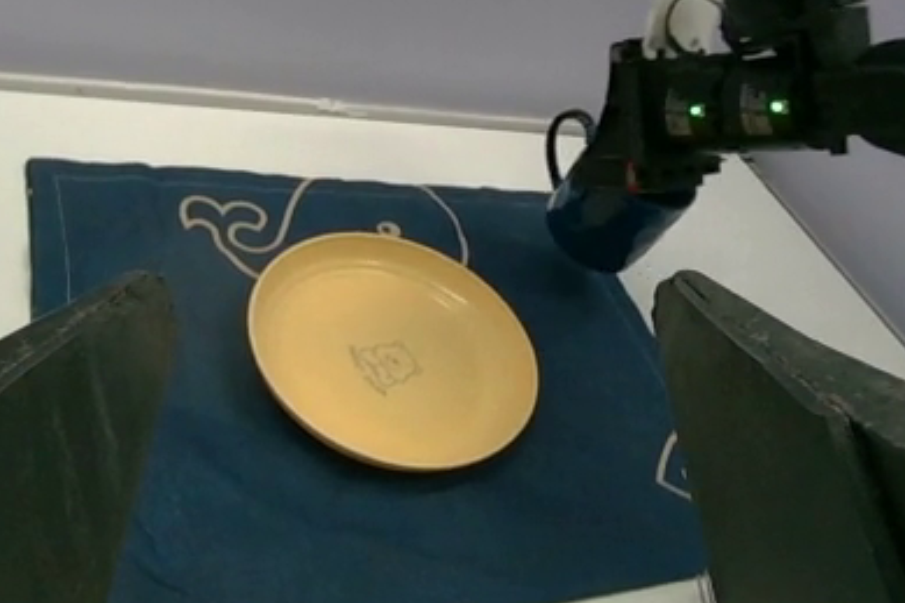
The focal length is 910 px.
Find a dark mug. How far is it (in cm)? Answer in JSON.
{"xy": [606, 229], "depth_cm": 68.7}
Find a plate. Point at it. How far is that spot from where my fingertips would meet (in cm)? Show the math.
Where the fingertips would meet: at (412, 284), depth ≈ 14.9 cm
Plate: at (387, 348), depth ≈ 62.0 cm
Ahead = object depth − fingertip depth = 62.0 − 14.9 = 47.1 cm
Right of the fingertips ≈ -3.6 cm
Down from the fingertips ≈ 9.4 cm
Total distance = √(ahead² + right² + down²) = √(47.1² + (-3.6)² + 9.4²) = 48.2 cm
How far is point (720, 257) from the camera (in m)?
0.875
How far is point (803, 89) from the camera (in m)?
0.492
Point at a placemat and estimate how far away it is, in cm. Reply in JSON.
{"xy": [273, 545], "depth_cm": 48.3}
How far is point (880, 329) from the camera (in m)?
0.877
